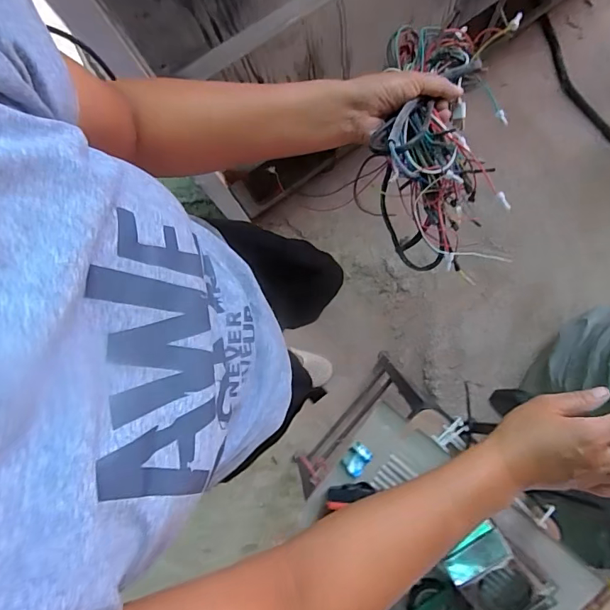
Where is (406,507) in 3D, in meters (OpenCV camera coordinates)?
(0.087, 0.168, 0.376)

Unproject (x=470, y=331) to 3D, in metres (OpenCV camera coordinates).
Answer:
(0.514, 0.079, 1.313)

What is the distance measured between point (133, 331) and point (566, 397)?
37.6 centimetres

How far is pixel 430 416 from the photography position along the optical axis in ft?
2.35

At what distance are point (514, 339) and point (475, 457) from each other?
3.512ft

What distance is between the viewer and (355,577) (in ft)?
1.12

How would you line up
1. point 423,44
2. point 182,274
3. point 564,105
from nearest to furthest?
point 182,274 < point 423,44 < point 564,105

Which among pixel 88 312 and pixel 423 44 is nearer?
pixel 88 312

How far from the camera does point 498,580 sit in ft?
2.15

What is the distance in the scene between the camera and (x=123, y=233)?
0.24 m

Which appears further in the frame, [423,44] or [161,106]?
[423,44]

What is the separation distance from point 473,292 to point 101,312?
1.26m

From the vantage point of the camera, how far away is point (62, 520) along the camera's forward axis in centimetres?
18.9

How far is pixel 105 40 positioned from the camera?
52.0 cm

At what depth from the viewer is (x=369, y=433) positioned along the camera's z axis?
0.69 meters

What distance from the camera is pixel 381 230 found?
138.0 centimetres

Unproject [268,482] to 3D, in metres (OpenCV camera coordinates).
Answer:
(-0.102, 0.526, 1.375)

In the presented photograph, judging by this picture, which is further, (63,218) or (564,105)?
(564,105)

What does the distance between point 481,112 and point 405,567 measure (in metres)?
1.51

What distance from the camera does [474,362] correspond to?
4.282 feet

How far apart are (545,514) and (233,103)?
2.368ft

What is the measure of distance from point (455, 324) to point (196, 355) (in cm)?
118.6

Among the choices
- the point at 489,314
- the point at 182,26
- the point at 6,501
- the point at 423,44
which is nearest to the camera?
the point at 6,501
